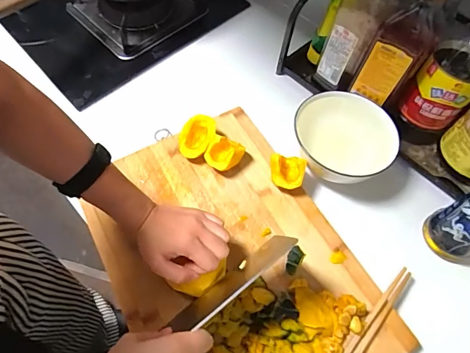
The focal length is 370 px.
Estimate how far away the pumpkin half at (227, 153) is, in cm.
57.8
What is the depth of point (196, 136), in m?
0.578
